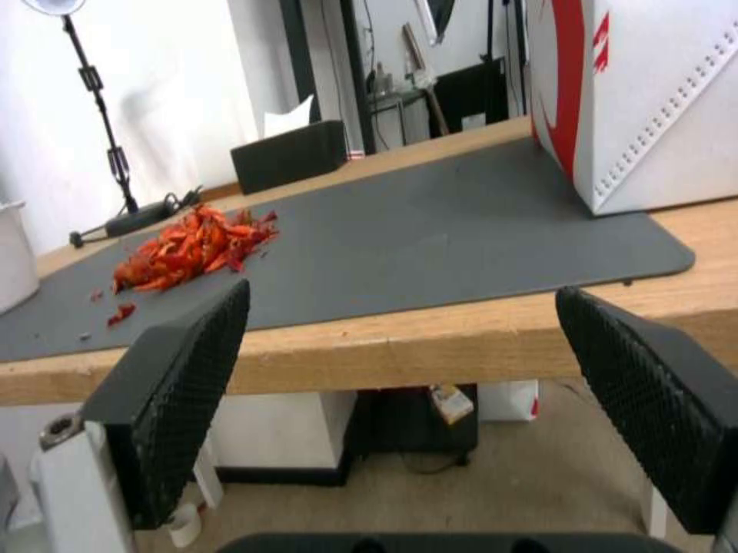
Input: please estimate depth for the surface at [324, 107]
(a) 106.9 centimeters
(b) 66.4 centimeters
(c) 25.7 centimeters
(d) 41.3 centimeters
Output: a
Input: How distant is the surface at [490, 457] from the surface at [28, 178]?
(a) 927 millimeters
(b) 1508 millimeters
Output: b
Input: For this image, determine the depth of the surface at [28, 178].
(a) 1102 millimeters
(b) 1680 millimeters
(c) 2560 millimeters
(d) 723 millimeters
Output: a
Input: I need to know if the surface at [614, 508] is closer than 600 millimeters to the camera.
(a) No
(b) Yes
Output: a
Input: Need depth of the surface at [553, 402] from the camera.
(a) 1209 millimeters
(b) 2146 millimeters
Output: a
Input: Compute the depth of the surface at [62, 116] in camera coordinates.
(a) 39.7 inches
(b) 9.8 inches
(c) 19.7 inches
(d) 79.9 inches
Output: a
